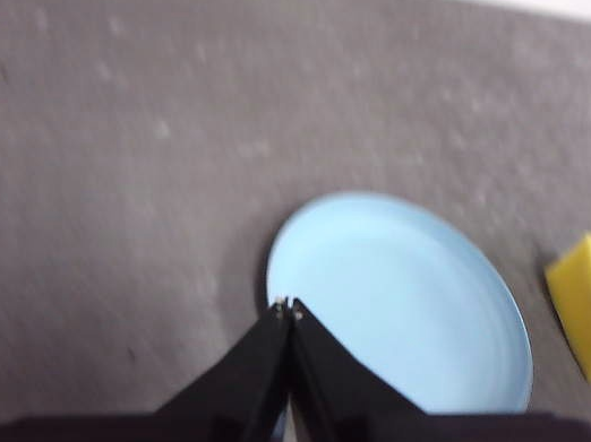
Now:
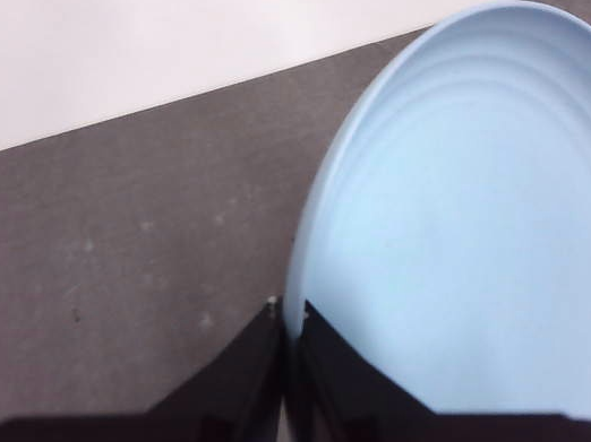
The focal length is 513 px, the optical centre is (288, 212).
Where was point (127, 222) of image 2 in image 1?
[94, 10]
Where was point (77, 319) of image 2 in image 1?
[5, 73]
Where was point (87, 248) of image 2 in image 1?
[38, 14]
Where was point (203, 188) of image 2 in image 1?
[190, 15]
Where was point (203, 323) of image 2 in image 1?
[161, 130]
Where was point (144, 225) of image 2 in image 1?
[113, 20]
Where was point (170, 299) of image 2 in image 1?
[127, 95]
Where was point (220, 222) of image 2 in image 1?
[202, 51]
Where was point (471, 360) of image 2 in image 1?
out of view
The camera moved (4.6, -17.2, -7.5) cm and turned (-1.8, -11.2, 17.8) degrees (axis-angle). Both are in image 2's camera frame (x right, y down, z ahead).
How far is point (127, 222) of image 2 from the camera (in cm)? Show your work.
In image 1: (94, 10)
Lens distortion: small
Corrected for the turn = (94, 10) rotated by (1.8, 11.2, -17.8) degrees = (148, 55)
Shift in y = 55 - 222 = -167 px
Pixels from centre = 55 - 212 = -157 px
Depth = (focal length · move down - pixels from centre · move ahead) / shift = (513 · (-17.2) - (-157) · (-7.5)) / (-167) = (-8823.6 - 1177.5) / (-167) = -10001.1 / (-167) = 59.9 cm
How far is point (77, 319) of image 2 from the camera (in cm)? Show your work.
In image 1: (5, 73)
Lens distortion: small
Corrected for the turn = (5, 73) rotated by (1.8, 11.2, -17.8) degrees = (94, 140)
Shift in y = 140 - 319 = -179 px
Pixels from centre = 140 - 212 = -72 px
Depth = (focal length · move down - pixels from centre · move ahead) / shift = (513 · (-17.2) - (-72) · (-7.5)) / (-179) = (-8823.6 - 540) / (-179) = -9363.6 / (-179) = 52.3 cm
